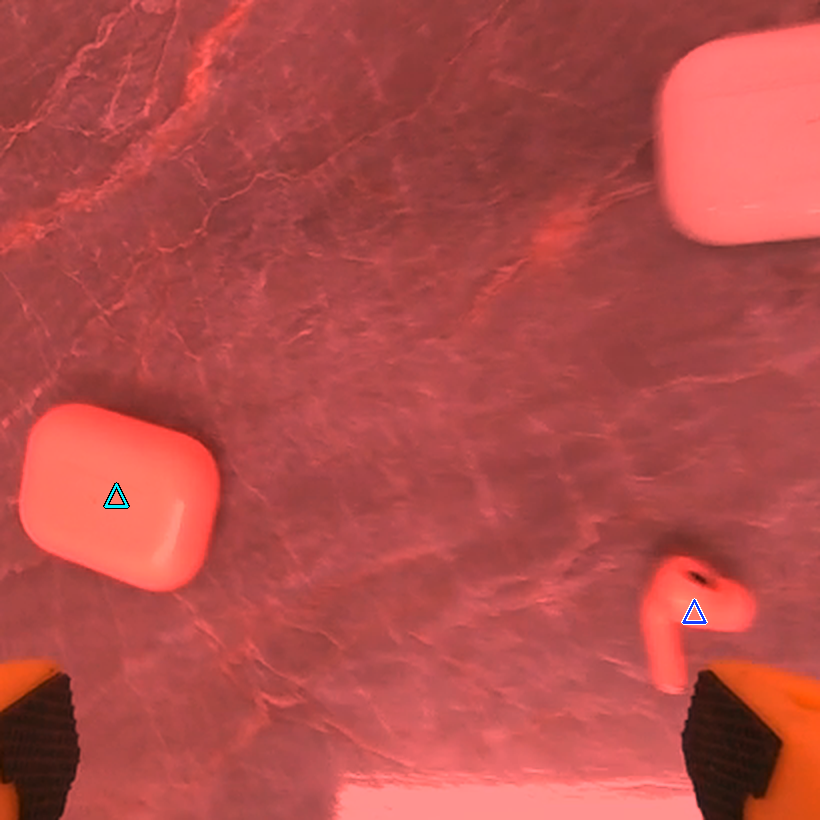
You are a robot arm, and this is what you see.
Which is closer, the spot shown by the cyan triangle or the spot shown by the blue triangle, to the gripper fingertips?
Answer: spot shown by the blue triangle
